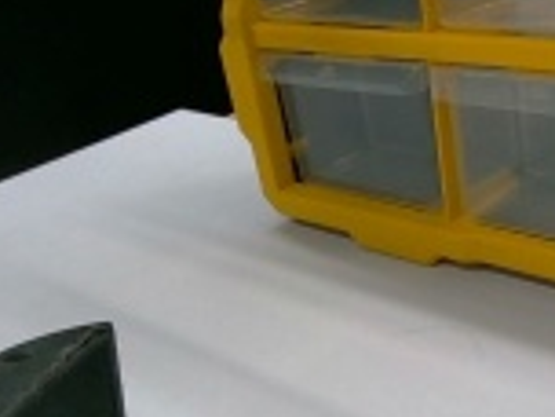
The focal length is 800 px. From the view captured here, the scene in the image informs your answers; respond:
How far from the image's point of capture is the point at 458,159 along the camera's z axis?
0.39 metres

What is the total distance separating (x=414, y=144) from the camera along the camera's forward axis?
40.4 centimetres

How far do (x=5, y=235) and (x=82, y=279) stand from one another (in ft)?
0.37

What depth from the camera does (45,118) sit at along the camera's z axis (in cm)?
98.6

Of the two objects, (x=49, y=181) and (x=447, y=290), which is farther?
(x=49, y=181)

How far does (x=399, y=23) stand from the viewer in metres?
0.38

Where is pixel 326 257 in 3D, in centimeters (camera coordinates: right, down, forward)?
(2.8, 2.8, 44.7)

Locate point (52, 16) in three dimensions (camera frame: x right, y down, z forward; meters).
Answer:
(-0.240, -0.209, 0.977)

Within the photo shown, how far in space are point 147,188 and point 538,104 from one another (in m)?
0.35

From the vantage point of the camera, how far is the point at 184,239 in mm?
513

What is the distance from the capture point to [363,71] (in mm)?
399

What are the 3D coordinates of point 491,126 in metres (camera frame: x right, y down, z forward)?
(0.099, -0.039, 0.363)

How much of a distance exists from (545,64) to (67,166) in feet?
1.53

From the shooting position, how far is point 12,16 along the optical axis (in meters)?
0.95

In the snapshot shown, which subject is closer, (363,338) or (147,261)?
(363,338)

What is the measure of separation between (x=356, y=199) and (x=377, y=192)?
0.047 feet

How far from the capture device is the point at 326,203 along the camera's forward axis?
457mm

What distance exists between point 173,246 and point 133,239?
36 millimetres

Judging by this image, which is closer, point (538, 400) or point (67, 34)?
point (538, 400)

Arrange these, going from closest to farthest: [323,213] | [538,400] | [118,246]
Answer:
[538,400] → [323,213] → [118,246]

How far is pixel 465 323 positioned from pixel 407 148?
0.10 meters

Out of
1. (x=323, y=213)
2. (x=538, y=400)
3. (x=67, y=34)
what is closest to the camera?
(x=538, y=400)

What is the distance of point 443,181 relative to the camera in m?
0.39
